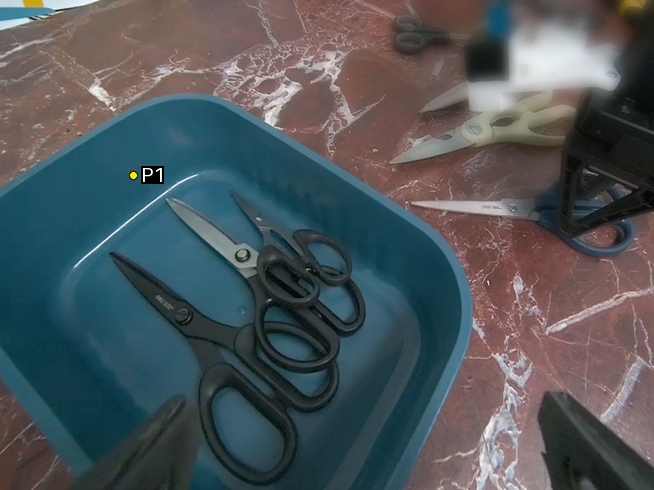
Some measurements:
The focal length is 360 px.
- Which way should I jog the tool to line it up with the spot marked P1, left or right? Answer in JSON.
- {"result": "left"}
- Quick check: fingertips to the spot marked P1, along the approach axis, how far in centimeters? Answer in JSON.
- {"result_cm": 16.9}
